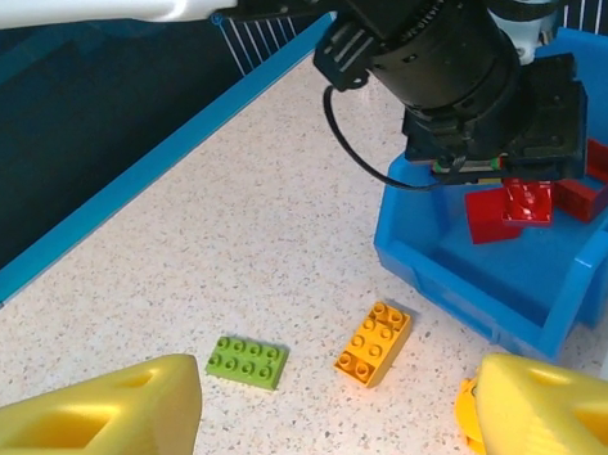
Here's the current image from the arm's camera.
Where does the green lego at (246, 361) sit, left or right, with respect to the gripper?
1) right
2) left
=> 2) left
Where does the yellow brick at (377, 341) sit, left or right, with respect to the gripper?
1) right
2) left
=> 1) right
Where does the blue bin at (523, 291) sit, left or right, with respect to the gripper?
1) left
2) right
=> 2) right
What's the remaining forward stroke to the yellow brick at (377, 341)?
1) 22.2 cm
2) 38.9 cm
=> 1) 22.2 cm
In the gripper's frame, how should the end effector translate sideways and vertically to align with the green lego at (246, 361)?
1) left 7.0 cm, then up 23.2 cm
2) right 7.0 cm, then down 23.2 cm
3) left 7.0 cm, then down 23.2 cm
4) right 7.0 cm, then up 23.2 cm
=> 3) left 7.0 cm, then down 23.2 cm
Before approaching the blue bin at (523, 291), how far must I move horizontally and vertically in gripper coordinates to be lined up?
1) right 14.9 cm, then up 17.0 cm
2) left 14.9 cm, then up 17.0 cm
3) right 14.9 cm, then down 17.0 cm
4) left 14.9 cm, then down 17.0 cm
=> 3) right 14.9 cm, then down 17.0 cm
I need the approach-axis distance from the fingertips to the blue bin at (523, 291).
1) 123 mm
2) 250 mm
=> 2) 250 mm
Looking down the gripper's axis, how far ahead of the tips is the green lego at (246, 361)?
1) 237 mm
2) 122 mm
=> 1) 237 mm
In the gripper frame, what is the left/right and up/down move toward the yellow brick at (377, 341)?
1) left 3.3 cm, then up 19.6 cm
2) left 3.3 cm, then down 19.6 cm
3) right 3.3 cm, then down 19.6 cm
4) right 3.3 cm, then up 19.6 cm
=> 3) right 3.3 cm, then down 19.6 cm
